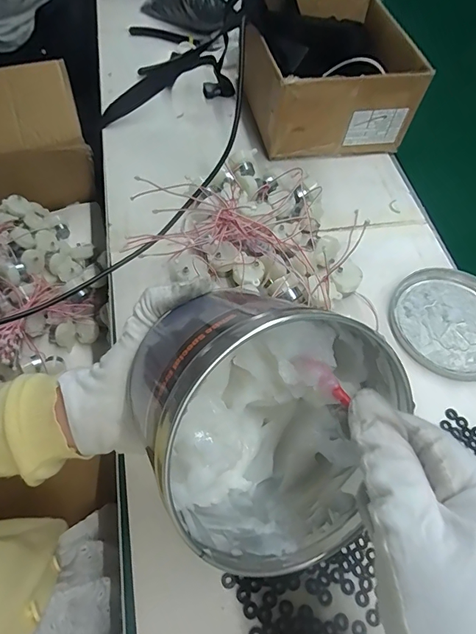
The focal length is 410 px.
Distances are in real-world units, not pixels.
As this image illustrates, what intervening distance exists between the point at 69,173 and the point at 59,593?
1.882 feet

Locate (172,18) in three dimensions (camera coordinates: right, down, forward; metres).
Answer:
(-0.109, -0.489, 0.701)

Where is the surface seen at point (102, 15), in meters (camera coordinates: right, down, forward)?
(-0.235, -0.517, 0.732)

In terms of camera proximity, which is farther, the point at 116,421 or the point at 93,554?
the point at 93,554

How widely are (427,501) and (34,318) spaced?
0.51m

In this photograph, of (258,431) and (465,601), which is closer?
(465,601)

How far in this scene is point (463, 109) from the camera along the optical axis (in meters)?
1.26

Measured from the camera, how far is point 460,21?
1.23m

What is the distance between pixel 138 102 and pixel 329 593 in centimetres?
57.7

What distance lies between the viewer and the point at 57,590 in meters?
0.27

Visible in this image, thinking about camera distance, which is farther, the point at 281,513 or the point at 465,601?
the point at 281,513

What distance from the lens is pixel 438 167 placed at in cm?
133.0

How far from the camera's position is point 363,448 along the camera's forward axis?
7.12 inches

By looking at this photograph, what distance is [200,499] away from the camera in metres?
0.22

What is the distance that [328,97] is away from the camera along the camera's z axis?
0.49 m

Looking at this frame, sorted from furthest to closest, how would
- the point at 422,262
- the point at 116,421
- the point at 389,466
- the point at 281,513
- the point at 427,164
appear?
the point at 427,164, the point at 422,262, the point at 116,421, the point at 281,513, the point at 389,466

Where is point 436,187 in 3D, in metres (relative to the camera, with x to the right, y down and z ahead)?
(0.624, -0.402, 1.336)

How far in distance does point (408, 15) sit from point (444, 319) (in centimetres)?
129.5

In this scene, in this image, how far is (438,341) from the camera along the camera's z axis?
1.398 feet

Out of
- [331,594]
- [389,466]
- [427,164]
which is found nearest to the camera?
[389,466]

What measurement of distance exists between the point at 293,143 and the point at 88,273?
1.050 feet

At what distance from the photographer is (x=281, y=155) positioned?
54.5 centimetres

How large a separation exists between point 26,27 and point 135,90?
0.66m
